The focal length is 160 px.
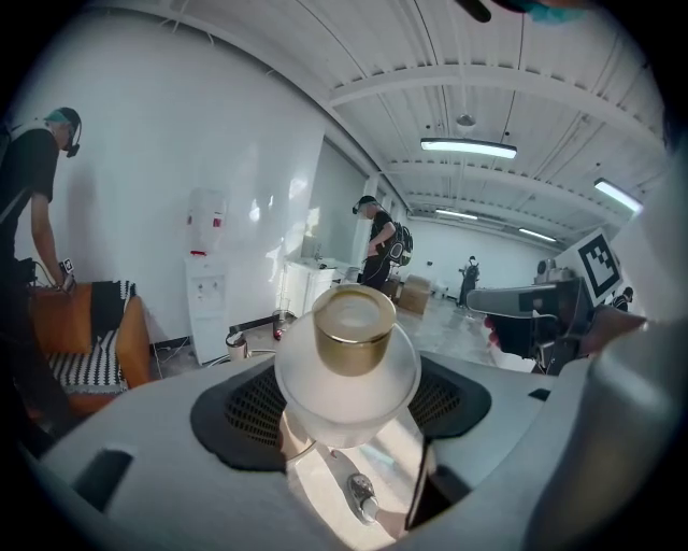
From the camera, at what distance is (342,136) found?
78.28 inches

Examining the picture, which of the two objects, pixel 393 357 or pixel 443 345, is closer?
pixel 393 357

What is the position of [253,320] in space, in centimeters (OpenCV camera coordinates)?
(-100.3, 54.0, 163.8)

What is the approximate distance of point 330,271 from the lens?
1.781m

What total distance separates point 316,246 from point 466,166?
2.915 m

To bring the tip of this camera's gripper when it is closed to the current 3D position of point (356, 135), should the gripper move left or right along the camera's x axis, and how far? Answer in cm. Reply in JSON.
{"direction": "right", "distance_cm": 19.2}

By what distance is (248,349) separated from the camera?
4.323 ft

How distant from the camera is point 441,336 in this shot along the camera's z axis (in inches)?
87.68

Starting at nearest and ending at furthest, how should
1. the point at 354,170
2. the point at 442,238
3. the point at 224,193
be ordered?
the point at 224,193
the point at 354,170
the point at 442,238

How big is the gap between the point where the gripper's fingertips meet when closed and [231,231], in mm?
1560

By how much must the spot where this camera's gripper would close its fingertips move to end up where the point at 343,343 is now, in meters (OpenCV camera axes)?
(-0.008, -0.026, -0.051)

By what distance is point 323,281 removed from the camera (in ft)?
5.644

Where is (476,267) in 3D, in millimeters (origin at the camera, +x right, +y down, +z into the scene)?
(3734, -125, 3773)

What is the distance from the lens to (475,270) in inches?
148.87

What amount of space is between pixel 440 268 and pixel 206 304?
19.710 ft

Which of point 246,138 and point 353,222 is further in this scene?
point 353,222

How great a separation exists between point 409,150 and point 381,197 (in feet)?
5.170

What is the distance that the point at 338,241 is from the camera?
9.262 ft

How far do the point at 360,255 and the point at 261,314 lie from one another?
7.473 ft

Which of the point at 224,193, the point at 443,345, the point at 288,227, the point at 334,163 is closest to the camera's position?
the point at 224,193

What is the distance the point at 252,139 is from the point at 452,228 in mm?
5880

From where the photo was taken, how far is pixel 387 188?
368.7cm

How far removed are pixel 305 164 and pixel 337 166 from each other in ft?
2.670

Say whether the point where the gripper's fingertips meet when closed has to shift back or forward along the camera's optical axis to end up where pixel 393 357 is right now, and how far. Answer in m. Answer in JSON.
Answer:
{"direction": "back", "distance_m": 0.031}

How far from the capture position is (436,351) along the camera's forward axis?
5.897ft

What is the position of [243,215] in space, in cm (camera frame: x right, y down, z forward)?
(-90.4, -51.1, 129.7)

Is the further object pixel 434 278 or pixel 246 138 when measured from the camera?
pixel 434 278
